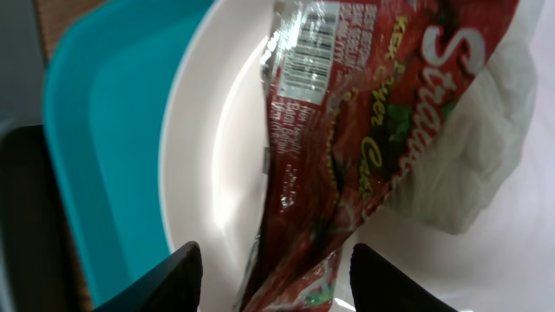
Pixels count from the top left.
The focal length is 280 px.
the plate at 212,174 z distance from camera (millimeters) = 117
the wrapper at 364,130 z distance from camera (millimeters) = 77
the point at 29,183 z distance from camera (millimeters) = 158
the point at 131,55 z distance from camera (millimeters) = 142
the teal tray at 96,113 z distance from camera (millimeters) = 155
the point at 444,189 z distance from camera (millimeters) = 91
